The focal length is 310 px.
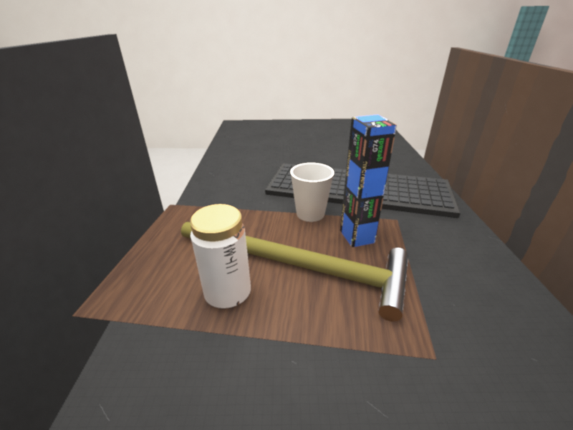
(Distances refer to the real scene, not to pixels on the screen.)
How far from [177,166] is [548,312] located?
105.68 inches

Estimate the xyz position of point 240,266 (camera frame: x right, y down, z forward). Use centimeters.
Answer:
(-5.3, 6.0, 35.8)

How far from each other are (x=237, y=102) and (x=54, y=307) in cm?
243.7

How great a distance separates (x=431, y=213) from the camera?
0.55 metres

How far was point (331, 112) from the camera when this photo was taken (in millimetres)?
2801

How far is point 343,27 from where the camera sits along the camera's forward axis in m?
2.44

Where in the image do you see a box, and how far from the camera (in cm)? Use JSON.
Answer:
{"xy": [366, 177], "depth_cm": 41.8}

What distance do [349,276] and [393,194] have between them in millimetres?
244

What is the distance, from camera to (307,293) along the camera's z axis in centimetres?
40.5

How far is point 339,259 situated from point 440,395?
0.19m

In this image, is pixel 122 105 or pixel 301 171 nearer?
pixel 301 171

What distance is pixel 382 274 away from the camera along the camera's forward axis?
39.9cm

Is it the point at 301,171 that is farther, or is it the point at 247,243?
the point at 301,171

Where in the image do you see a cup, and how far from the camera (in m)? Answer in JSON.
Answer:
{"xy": [311, 190], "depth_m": 0.500}

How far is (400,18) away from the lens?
238.9 centimetres

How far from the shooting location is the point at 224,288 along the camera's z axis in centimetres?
36.1

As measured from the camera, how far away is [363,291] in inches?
16.03

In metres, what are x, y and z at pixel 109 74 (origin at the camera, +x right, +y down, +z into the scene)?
(-0.510, -0.407, 0.896)

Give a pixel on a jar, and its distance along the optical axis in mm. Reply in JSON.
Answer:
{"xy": [221, 254], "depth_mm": 334}

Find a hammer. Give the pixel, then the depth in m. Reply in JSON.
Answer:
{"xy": [341, 269], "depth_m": 0.413}

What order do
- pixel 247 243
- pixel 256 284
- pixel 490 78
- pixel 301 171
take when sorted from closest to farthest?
pixel 256 284 → pixel 247 243 → pixel 301 171 → pixel 490 78
